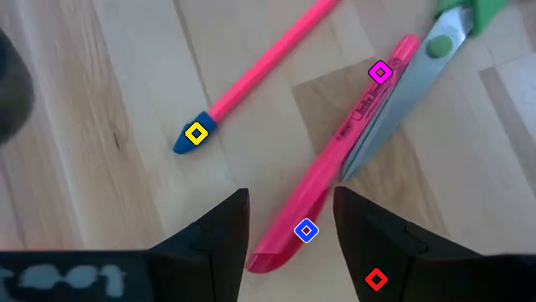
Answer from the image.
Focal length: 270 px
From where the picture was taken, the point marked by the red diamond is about 0.073 m away.
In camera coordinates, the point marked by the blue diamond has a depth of 0.131 m.
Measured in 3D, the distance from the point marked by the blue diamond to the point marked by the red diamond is 0.059 m.
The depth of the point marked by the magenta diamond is 0.134 m.
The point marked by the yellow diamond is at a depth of 0.135 m.
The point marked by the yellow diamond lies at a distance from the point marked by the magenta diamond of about 0.096 m.
